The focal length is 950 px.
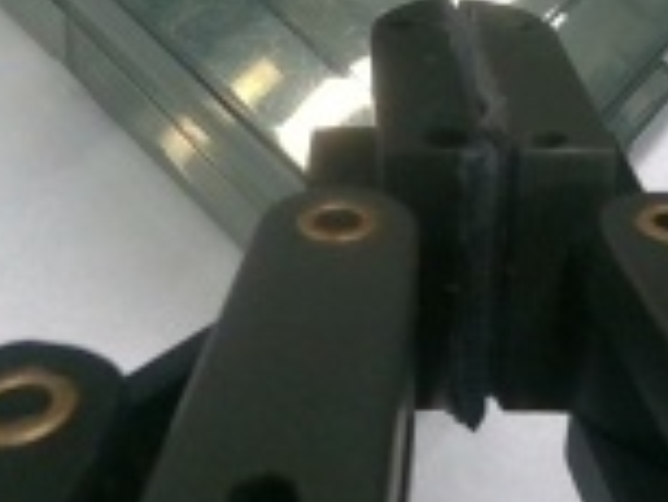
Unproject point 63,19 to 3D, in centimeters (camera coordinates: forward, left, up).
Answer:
(14.2, 4.0, 3.5)

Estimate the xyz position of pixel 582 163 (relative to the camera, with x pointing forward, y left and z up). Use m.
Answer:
(0.085, -0.023, 0.008)

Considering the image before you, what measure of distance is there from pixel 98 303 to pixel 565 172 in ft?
0.29

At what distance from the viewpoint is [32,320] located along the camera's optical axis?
14.8cm

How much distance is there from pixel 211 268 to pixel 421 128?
2.81 inches

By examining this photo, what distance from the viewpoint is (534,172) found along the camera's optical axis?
0.09 metres

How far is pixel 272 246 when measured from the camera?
3.17 inches

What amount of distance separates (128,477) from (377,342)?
0.02 metres

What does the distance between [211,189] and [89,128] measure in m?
0.03

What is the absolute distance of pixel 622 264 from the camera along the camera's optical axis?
7.5cm

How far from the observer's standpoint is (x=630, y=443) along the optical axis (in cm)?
8.1

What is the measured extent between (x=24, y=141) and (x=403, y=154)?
89 mm

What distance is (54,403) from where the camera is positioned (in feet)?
0.22

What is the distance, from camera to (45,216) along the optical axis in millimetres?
153

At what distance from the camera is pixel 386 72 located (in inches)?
4.06

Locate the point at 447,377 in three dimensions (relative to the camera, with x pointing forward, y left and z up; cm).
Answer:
(9.5, -1.1, -1.2)

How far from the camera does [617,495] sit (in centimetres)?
8.0
